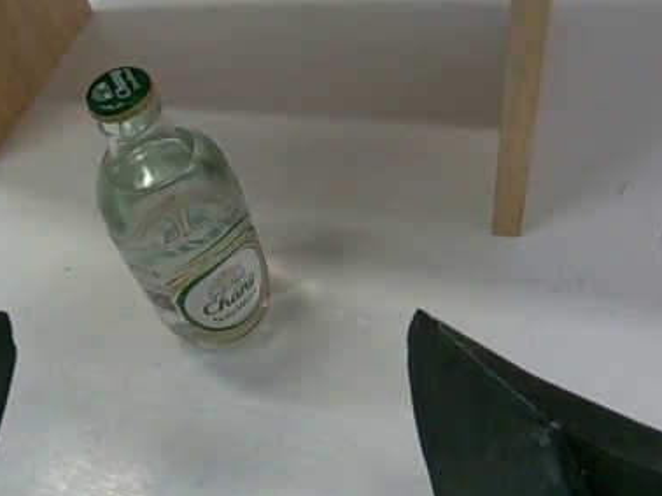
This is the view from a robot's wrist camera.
Input: depth of the green cap at x=118, y=97
A rough figure will do. Answer in a sentence.
Output: The green cap at x=118, y=97 sits 26 centimetres from the camera.
Input: How wide should I open the fingers to get around the green cap at x=118, y=97? A rough figure will do. Answer in a sentence.
Output: The width across the green cap at x=118, y=97 works out to 3 centimetres.
